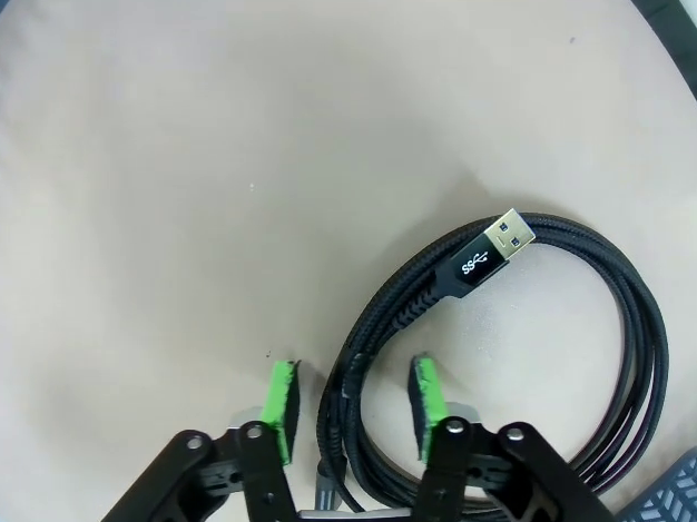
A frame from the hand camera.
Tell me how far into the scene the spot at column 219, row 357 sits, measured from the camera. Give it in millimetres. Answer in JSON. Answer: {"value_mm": 161}
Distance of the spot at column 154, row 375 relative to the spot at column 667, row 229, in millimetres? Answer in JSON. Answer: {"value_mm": 246}
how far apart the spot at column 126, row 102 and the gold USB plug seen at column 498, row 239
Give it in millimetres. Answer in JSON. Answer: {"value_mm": 148}
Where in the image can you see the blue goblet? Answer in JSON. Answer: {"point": null}
